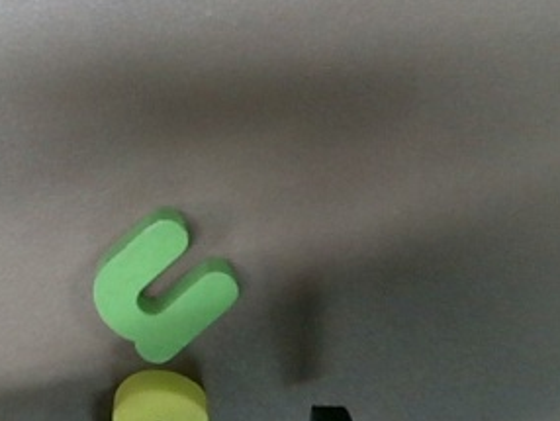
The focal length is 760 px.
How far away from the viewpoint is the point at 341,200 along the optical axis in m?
0.155

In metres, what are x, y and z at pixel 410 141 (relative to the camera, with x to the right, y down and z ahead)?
(0.025, -0.014, 0.154)

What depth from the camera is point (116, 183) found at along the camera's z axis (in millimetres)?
145

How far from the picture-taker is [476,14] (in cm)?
15.0

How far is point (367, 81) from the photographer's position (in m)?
0.149

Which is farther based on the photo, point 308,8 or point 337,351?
point 337,351

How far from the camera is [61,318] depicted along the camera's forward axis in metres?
0.151

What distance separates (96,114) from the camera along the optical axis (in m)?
0.141

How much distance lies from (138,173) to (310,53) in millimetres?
40

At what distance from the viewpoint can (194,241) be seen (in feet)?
0.499

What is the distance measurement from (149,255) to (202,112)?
0.096 feet

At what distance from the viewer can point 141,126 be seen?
143mm

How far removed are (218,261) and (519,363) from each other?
0.070m

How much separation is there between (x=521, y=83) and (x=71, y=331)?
10.3cm

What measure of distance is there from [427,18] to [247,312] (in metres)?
0.068

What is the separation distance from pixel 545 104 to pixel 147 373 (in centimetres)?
9.7

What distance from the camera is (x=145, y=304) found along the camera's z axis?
0.150 meters

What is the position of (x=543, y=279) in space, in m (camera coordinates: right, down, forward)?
(0.054, 0.014, 0.169)

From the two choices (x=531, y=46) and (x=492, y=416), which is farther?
(x=492, y=416)

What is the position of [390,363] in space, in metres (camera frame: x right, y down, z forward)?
(0.023, 0.032, 0.168)
